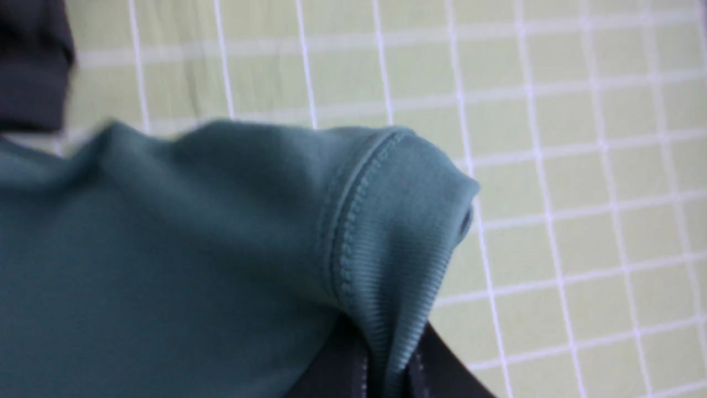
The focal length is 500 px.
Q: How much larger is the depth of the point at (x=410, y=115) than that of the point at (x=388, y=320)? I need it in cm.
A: 24.6 cm
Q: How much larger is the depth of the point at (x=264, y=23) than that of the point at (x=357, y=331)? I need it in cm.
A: 22.9 cm
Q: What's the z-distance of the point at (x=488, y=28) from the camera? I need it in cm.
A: 35.5 cm
